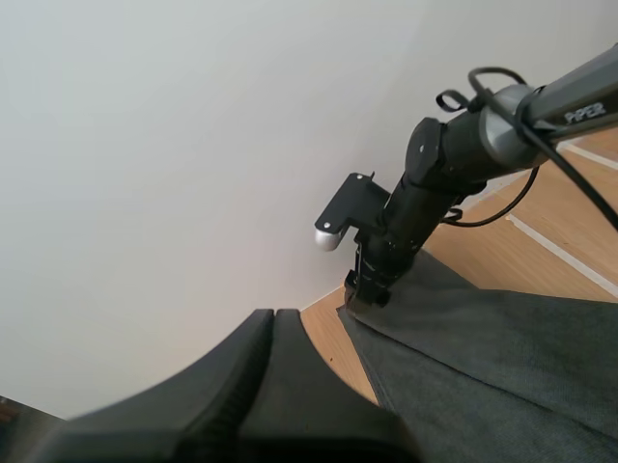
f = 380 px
what is the distance from camera to the spot at <333, 300> minus the distance to the spot at <106, 210>
Reply in plain English. Answer: With the spot at <106, 210> set to zero depth, the spot at <333, 300> sits at 171 millimetres.
what is the distance from camera to the spot at <602, 146> minus the distance to the spot at <141, 116>
Reply in plain English. Answer: With the spot at <141, 116> set to zero depth, the spot at <602, 146> sits at 178 millimetres.
distance from camera to the spot at <355, 22>? Reply in plain English. Answer: From the lens, the spot at <355, 22> is about 418 millimetres away.
